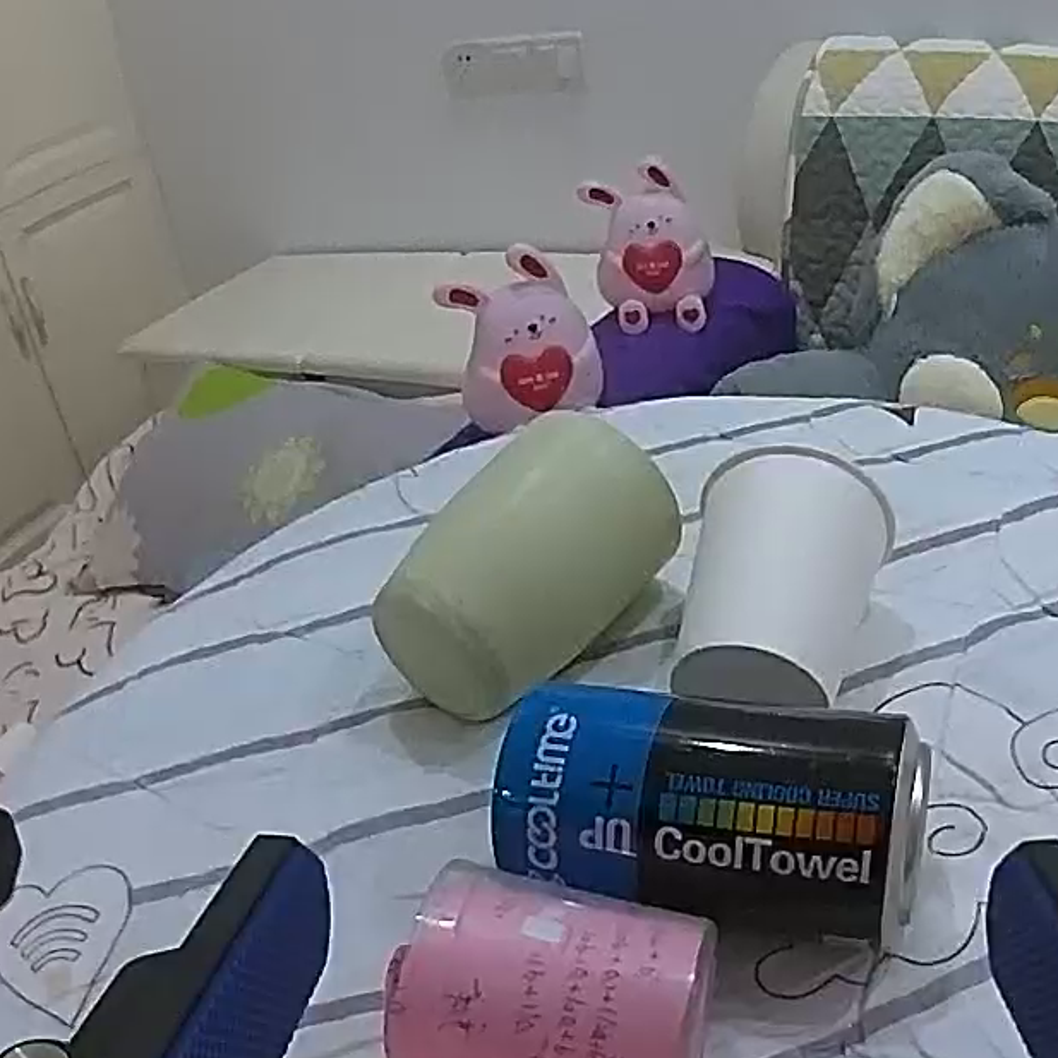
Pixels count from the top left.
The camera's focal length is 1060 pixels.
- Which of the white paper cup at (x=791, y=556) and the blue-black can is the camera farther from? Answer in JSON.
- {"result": "white paper cup"}
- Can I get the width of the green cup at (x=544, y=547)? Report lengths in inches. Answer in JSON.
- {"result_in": 2.8}
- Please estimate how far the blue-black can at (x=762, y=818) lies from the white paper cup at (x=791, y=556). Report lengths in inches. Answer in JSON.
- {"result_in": 4.3}
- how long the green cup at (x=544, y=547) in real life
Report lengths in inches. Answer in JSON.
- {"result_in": 4.6}
